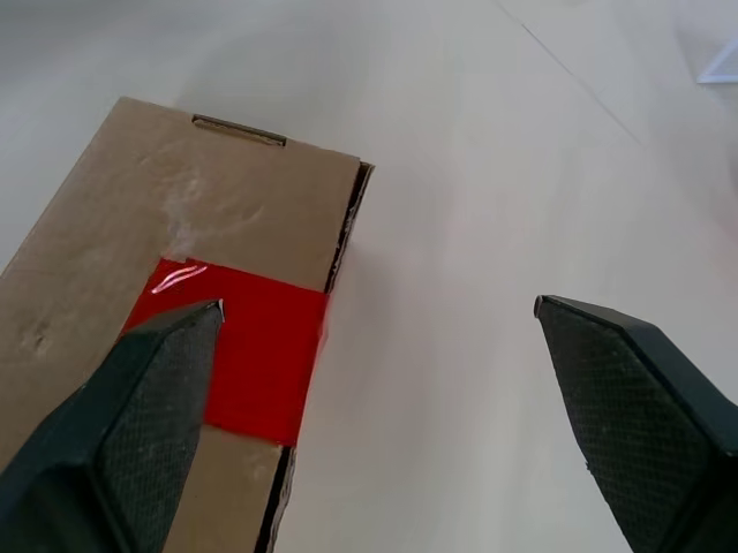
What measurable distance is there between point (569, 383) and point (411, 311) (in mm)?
98

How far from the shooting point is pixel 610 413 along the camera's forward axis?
73 millimetres

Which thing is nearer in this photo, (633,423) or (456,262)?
(633,423)

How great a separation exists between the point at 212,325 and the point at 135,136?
0.076 meters

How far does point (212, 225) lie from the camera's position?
0.125m

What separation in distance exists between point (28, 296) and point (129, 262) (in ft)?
0.078

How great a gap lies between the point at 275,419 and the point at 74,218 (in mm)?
76

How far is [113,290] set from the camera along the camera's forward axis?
0.368 ft

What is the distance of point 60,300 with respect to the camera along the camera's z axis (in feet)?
0.359

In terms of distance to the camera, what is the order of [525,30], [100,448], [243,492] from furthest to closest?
[525,30], [243,492], [100,448]

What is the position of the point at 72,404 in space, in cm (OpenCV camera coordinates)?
(-3.9, 1.7, 6.1)

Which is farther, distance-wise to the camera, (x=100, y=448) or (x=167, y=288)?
(x=167, y=288)

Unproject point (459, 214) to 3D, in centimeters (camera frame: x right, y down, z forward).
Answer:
(4.5, -2.9, 21.3)

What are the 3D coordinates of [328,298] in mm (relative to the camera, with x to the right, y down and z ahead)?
(-9, 6, 121)

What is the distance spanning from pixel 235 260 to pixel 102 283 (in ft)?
0.108

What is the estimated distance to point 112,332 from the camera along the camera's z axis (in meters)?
0.107

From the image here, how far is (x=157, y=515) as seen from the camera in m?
0.069

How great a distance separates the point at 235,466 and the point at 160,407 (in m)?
0.036

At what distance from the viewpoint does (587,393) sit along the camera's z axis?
0.080 meters

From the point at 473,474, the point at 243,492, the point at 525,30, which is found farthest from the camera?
the point at 525,30

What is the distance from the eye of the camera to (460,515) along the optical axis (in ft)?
0.495

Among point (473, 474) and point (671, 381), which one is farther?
point (473, 474)

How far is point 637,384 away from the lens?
0.066m
